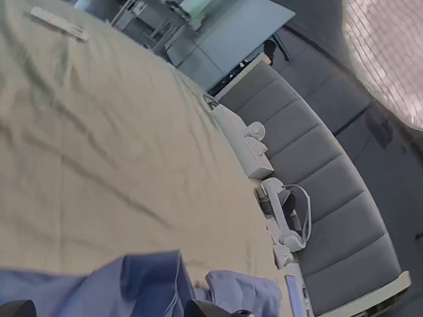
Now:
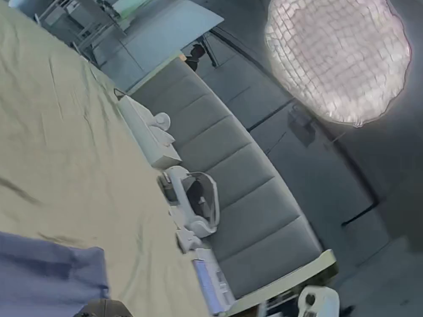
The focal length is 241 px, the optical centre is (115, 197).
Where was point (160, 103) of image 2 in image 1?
[249, 109]
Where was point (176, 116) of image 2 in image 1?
[267, 124]
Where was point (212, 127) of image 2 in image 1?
[304, 136]
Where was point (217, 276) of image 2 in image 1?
[302, 292]
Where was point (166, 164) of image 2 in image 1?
[262, 175]
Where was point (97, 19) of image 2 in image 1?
[167, 20]
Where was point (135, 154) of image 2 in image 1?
[234, 166]
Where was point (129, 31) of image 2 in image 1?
[201, 30]
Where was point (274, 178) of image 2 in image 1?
[363, 192]
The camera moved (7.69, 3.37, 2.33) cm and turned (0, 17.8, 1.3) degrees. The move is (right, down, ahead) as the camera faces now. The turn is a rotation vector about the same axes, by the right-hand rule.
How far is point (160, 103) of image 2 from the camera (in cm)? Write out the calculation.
Same point in image 1: (249, 109)
Lens distortion: too large to triangulate
Estimated depth ~ 110.4 cm
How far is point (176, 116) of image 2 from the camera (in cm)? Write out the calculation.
Same point in image 1: (267, 124)
Lens distortion: too large to triangulate
Estimated depth ~ 102.8 cm
